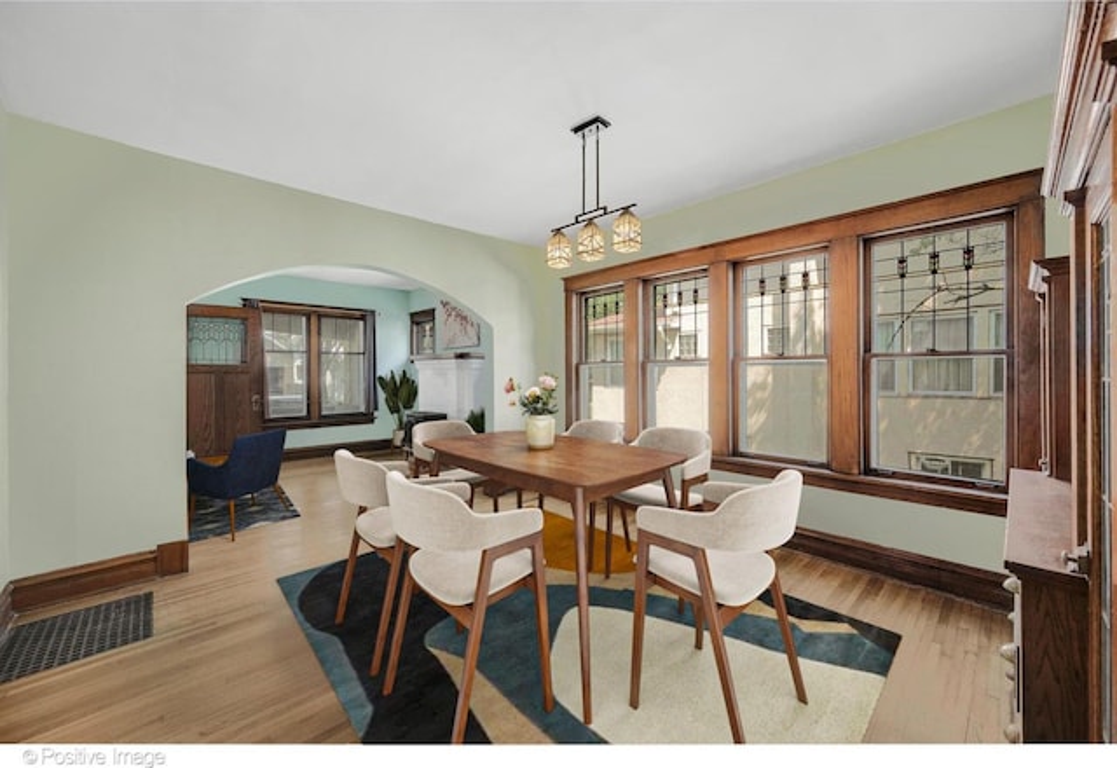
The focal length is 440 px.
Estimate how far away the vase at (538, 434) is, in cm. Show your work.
Edges: (540, 414), (540, 449)
Actual span ~ 21.5 cm
Apparent span = 449 - 414 = 35 px
Distance = focal length * actual span / apparent span = 440 * 21.5 / 35 = 270.3 cm
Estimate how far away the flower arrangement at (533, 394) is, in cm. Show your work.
Edges: (503, 392), (557, 392)
Actual span ~ 32.7 cm
Apparent span = 557 - 503 = 54 px
Distance = focal length * actual span / apparent span = 440 * 32.7 / 54 = 266.4 cm
